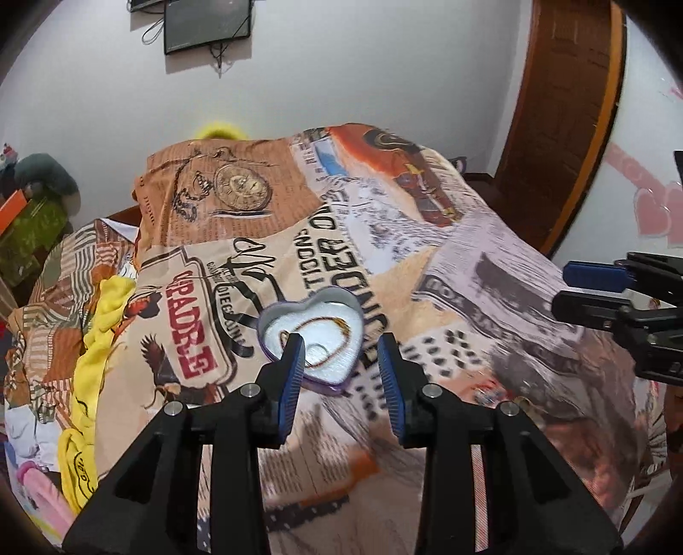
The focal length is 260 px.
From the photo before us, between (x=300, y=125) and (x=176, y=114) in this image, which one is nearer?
(x=176, y=114)

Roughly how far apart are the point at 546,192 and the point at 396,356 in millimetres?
2040

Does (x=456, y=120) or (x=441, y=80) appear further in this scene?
(x=456, y=120)

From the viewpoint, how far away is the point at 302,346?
11.5cm

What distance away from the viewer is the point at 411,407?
73 mm

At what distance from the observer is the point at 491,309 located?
0.25 m

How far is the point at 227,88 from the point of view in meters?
0.92

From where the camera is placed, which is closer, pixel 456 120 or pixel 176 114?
pixel 176 114

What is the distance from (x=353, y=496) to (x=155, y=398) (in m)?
0.20

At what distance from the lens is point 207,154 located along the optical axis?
1.539 ft

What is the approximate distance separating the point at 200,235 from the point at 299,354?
40.0 centimetres

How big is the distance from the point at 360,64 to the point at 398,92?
0.951 feet

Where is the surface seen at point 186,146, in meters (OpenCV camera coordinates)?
(-0.368, -0.303, 0.485)

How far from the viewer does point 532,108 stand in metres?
1.24

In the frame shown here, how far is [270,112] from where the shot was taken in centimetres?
109.7

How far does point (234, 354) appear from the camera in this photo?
240 mm

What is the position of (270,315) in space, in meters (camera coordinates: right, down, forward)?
(-0.067, 0.038, 0.238)
